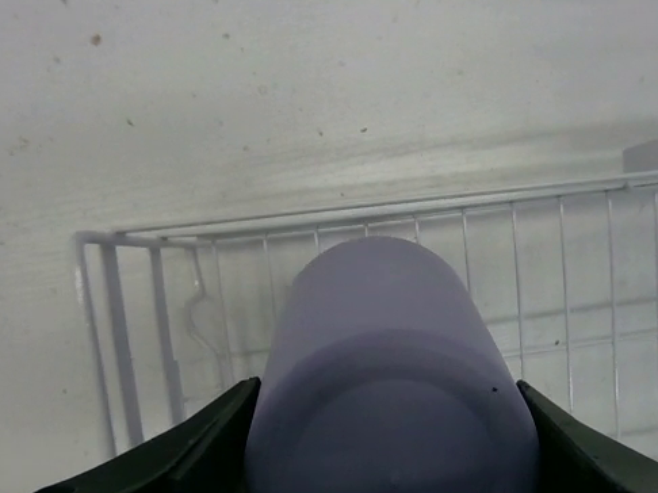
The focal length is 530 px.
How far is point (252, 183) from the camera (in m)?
0.31
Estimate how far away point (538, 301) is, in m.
0.34
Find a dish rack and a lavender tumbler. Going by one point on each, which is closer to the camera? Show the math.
Dish rack: at (645, 297), depth ≈ 34.1 cm
Lavender tumbler: at (393, 459), depth ≈ 10.6 cm
Compare the depths: 10.6 < 34.1
Answer: lavender tumbler
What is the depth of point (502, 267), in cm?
33.0
